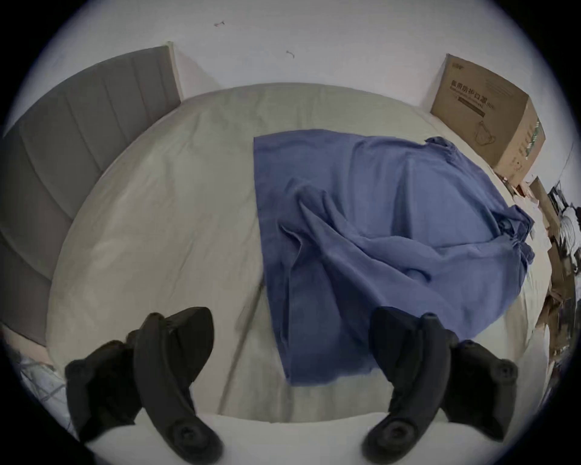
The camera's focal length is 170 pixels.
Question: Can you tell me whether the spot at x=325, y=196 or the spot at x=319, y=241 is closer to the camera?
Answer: the spot at x=319, y=241

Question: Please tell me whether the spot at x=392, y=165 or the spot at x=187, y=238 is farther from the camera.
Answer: the spot at x=392, y=165

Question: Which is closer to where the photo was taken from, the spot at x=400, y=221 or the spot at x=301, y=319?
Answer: the spot at x=301, y=319

